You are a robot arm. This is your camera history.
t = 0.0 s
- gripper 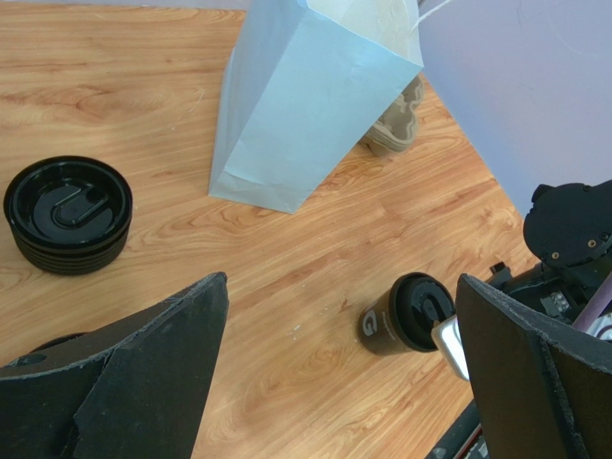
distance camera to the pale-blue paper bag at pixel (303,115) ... 38.9 centimetres
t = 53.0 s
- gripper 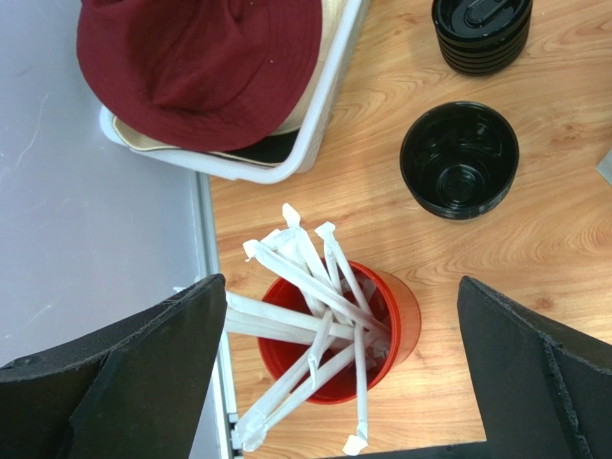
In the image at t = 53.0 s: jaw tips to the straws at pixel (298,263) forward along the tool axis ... 8.7 centimetres
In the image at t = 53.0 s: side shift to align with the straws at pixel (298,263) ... 3.1 centimetres to the left
